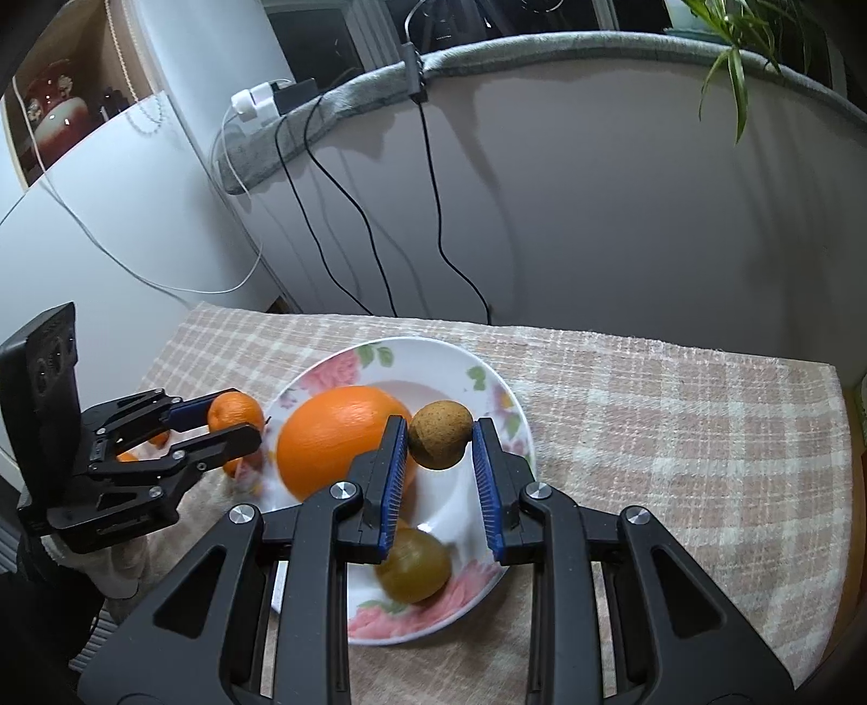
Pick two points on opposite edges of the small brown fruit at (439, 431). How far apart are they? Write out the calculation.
Real span: about 2.7 cm
Endpoints: (433, 470), (445, 399)
Span in the image = sqrt((445 - 433)^2 + (470 - 399)^2) = 72 px
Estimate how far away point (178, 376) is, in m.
0.342
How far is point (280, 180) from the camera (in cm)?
42.3
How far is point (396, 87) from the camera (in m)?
0.265
